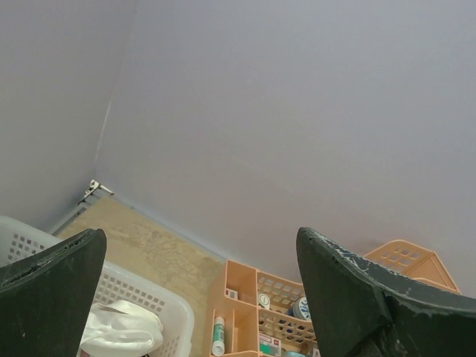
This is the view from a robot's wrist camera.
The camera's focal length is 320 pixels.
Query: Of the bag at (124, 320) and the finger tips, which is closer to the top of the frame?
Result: the finger tips
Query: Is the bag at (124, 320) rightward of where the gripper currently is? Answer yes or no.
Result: no
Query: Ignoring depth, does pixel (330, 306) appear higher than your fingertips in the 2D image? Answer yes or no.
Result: no
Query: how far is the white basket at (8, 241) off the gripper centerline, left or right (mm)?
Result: left 300 mm
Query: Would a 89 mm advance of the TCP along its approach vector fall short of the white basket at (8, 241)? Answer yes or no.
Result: yes
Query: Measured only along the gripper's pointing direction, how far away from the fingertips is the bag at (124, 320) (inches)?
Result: 2.8 in
